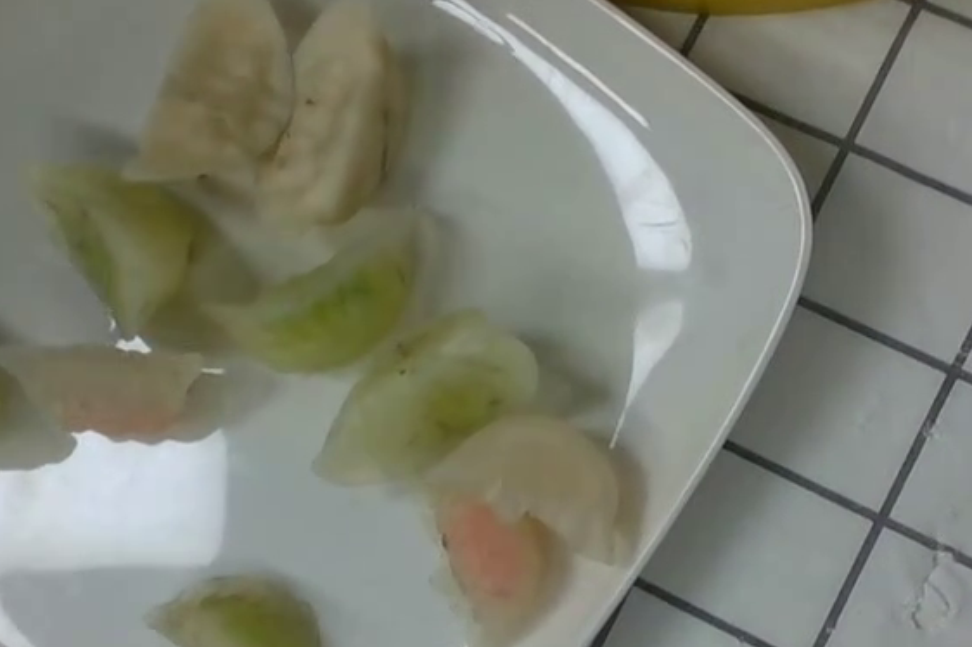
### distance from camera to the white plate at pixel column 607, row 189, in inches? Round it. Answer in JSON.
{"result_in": 15}

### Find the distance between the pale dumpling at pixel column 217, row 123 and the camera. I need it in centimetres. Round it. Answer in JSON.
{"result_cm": 39}

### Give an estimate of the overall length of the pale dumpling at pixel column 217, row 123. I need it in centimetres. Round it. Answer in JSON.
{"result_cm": 5}

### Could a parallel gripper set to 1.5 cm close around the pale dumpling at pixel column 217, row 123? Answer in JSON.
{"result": false}

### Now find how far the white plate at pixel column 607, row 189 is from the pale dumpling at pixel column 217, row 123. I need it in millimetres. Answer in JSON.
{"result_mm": 99}

